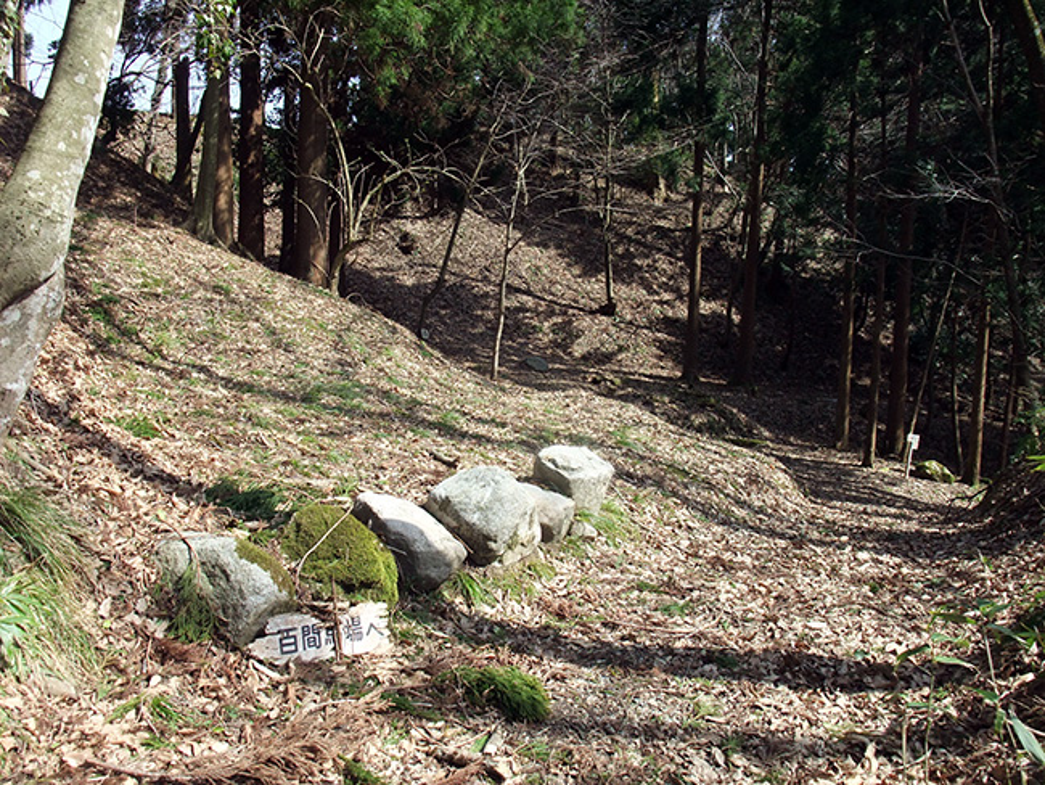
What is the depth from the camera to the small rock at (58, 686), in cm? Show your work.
Edge pixels: (40, 683), (77, 692)
Real size parallel to the image plane ~ 15.6 cm
Size in the image = sqrt((77 - 40)**2 + (692 - 683)**2) = 38 px
Focal length ~ 730 px
Depth = focal length * real size / size in the image = 730 * 15.6 / 38 = 299.7 cm
